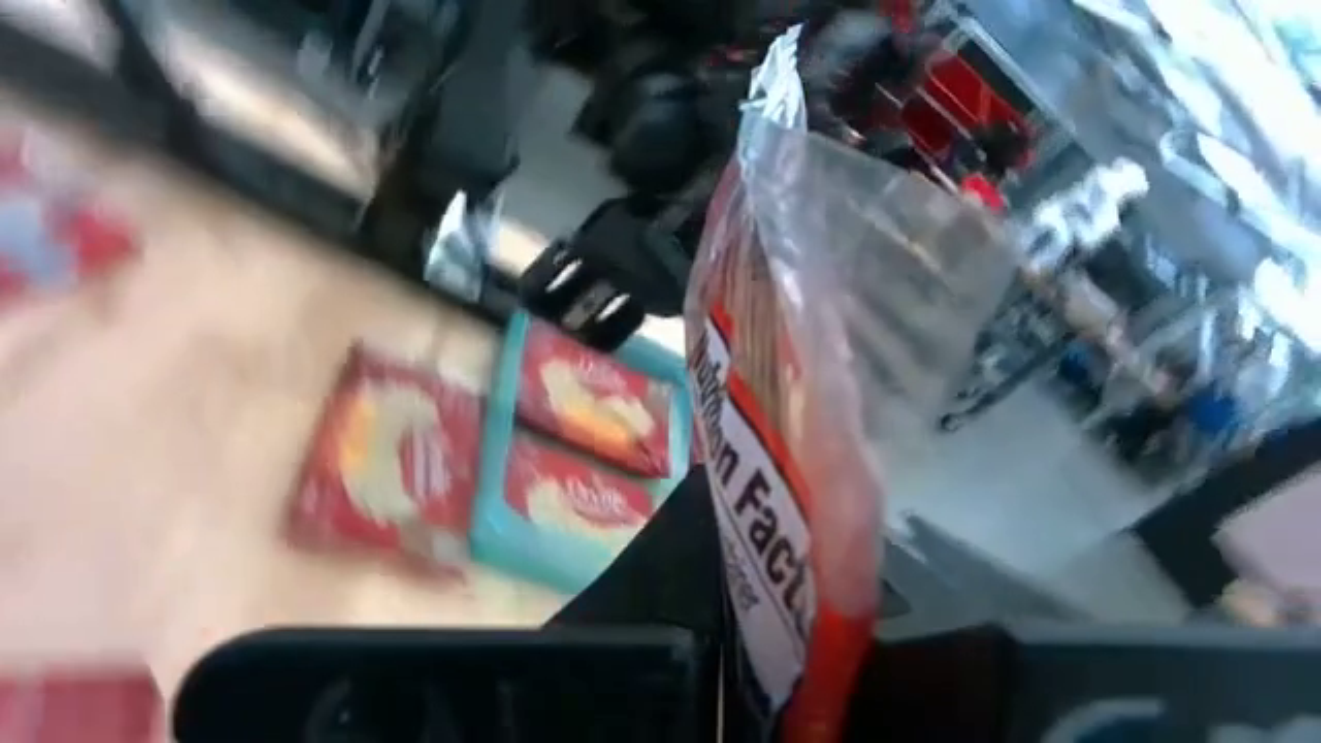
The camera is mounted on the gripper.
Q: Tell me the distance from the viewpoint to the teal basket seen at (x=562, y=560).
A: 46.1 cm
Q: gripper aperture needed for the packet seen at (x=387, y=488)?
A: 10.2 cm
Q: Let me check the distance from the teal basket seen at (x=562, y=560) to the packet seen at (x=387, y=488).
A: 12.7 cm
